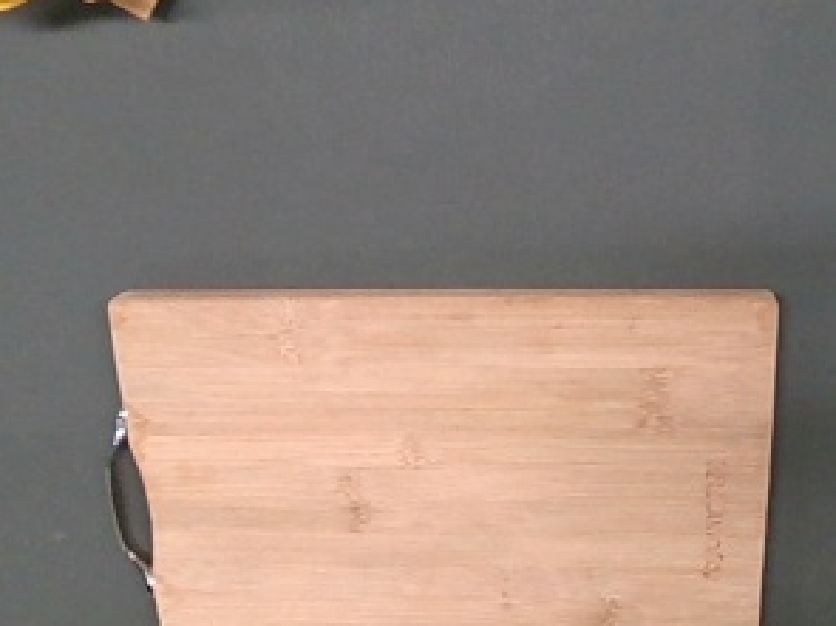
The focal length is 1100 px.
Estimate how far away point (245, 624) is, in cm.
61.2
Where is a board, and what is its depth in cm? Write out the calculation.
Position in the image: (429, 497)
Edge pixels: (148, 501), (766, 501)
Span in the image = 766 - 148 = 618 px
True span ≈ 32.6 cm
Depth = focal length * true span / span in the image = 1100 * 32.6 / 618 = 58.0 cm
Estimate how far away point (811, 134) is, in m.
0.51
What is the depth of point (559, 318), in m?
0.53
